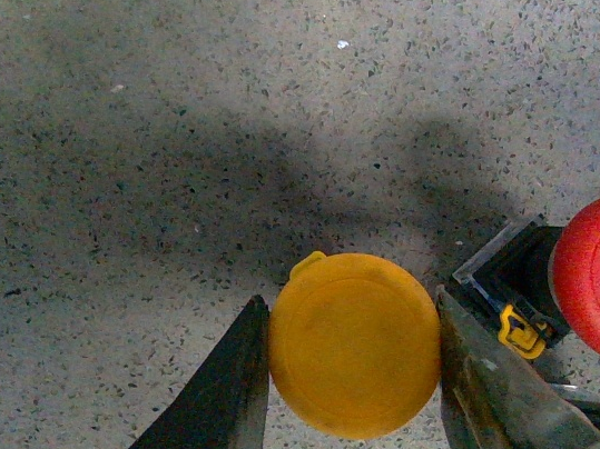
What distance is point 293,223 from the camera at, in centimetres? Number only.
17.6

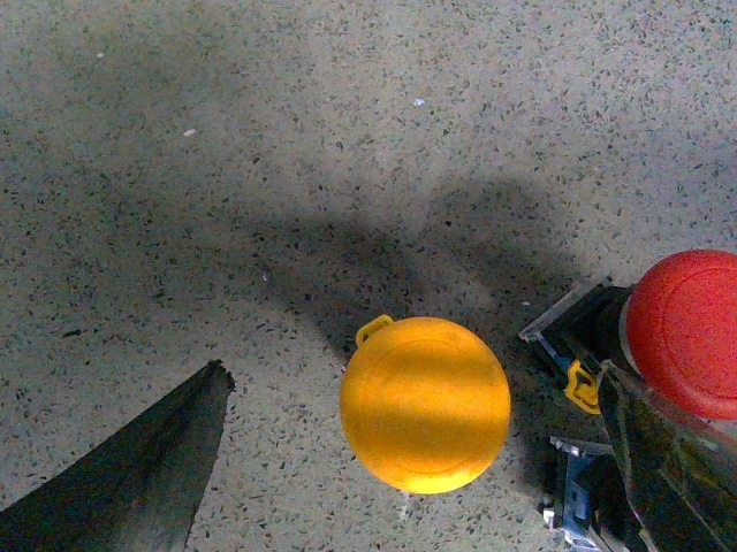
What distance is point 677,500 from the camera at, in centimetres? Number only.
7.7

